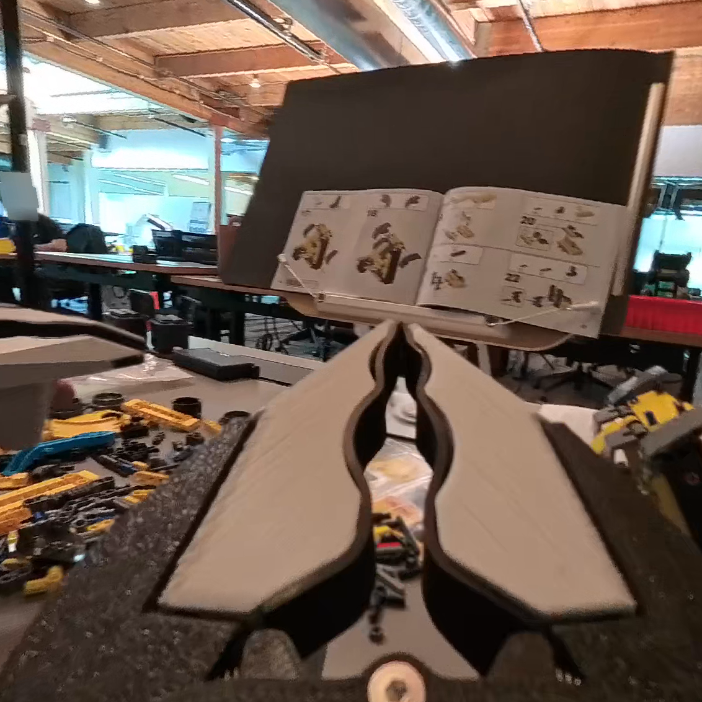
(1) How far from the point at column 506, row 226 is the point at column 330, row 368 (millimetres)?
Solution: 403
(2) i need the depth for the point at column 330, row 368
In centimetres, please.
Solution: 11.3
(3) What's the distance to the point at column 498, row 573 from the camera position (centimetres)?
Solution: 6.5
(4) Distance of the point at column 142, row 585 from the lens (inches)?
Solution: 2.7
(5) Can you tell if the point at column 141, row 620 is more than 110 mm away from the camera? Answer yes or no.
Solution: no
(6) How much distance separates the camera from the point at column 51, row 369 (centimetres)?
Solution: 25.7
